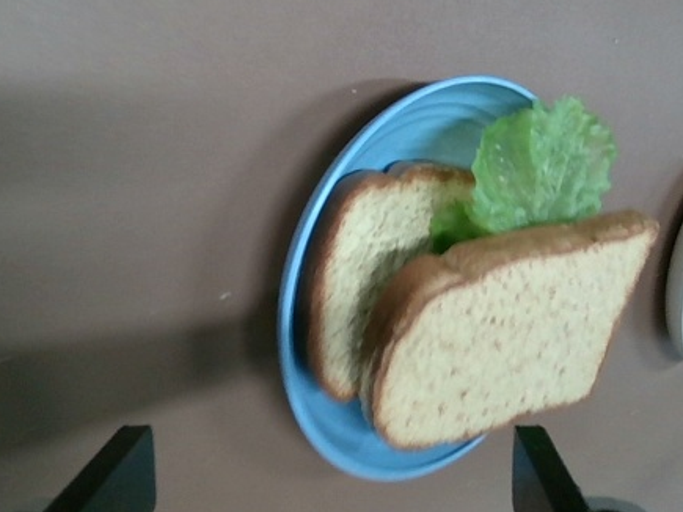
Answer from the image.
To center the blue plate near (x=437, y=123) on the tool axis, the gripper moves 4 cm to the right and 9 cm up.
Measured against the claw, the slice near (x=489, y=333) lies right.
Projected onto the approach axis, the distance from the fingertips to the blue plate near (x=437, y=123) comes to 12 cm.
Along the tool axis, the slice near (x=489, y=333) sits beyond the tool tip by 10 cm.
